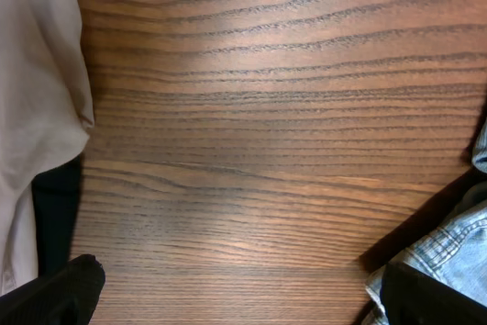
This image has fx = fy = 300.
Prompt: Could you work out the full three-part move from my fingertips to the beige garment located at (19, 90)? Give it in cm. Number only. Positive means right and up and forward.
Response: (-8.5, +4.8, +4.4)

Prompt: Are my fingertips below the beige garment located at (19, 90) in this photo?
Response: Yes

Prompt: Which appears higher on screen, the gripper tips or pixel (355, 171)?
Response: Pixel (355, 171)

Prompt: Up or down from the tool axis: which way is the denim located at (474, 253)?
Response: down

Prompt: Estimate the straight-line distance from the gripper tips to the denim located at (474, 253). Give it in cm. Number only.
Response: 19.9

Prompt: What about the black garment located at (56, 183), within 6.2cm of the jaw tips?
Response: No

